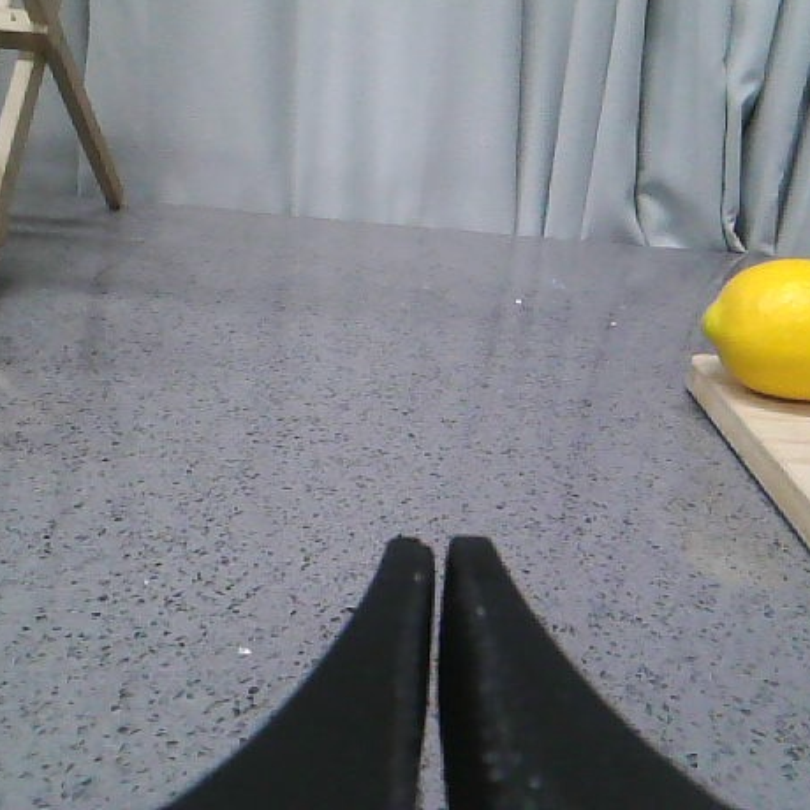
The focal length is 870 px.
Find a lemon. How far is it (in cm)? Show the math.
Position in the image: (798, 326)
Endpoints: (807, 259), (807, 398)
Apparent size = 398 - 259 = 139 px
True size ≈ 6.2 cm
Distance = focal length × true size / apparent size = 870 × 6.2 / 139 = 38.8 cm
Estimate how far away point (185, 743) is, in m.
0.213
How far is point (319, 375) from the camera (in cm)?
43.3
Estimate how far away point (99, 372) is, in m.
0.413
